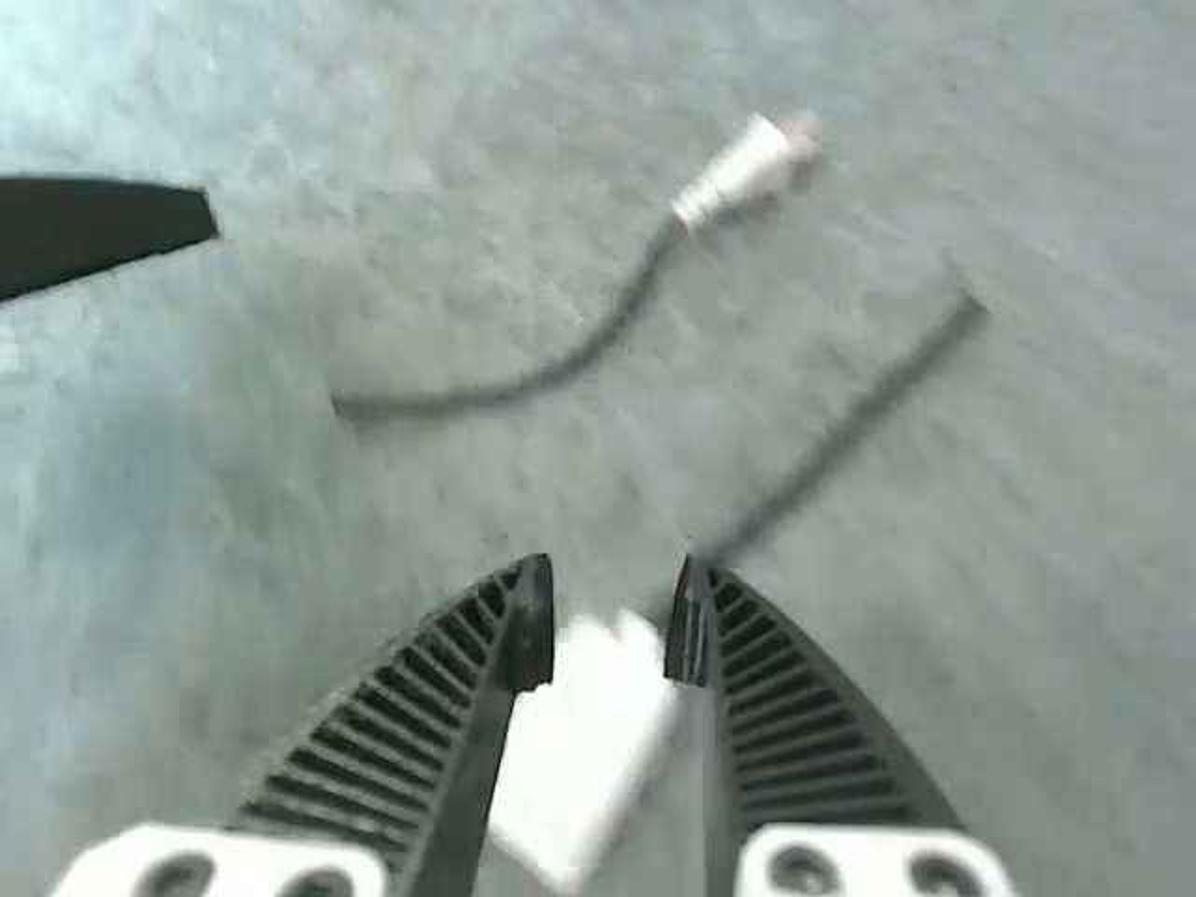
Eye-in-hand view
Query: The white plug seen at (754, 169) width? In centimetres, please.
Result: 2.2
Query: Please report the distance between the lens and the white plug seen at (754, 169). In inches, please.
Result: 10.6
